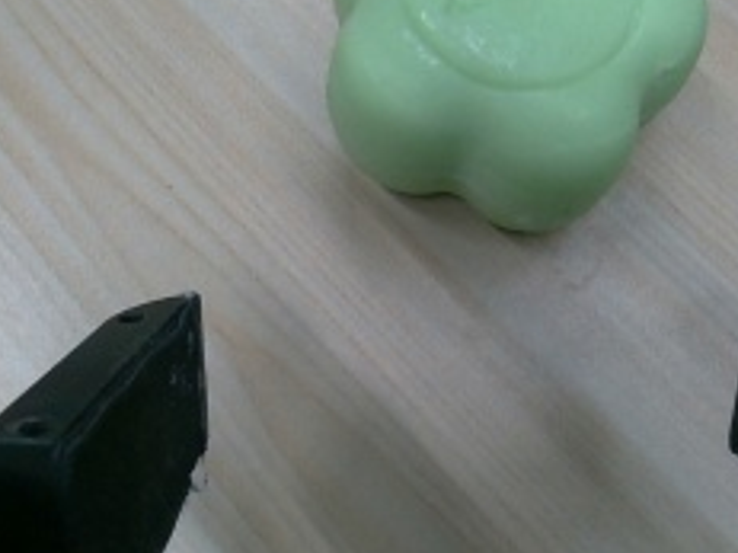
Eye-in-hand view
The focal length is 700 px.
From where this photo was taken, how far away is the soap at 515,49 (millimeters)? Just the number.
105

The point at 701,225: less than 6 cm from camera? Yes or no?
no

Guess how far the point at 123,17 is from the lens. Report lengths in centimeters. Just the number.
14.9

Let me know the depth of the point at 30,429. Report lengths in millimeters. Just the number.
64

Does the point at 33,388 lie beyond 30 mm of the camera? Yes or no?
yes

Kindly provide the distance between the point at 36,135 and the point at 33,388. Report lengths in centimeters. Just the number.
8.8

